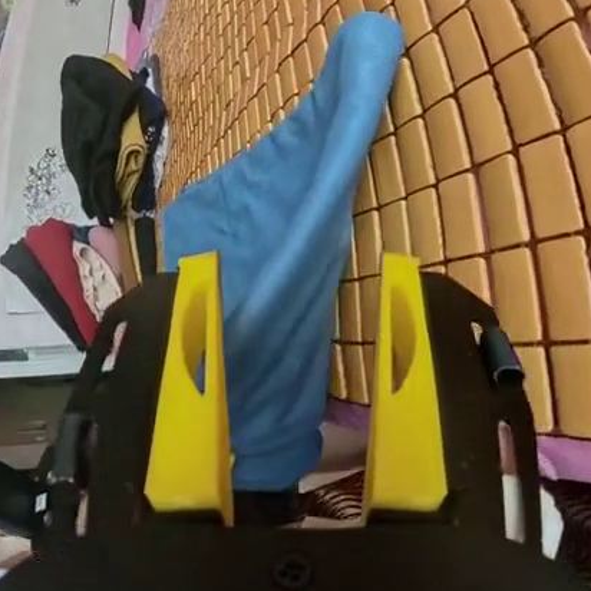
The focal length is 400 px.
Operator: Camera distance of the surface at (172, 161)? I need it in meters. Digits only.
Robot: 0.694
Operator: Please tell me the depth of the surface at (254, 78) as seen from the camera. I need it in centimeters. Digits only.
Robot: 36.7
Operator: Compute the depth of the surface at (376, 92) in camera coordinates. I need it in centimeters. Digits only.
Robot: 19.2
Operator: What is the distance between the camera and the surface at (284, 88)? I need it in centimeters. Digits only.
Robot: 31.6
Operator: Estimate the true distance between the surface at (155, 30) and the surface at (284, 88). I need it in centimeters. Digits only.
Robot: 89.0
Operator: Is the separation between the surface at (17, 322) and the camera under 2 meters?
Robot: yes
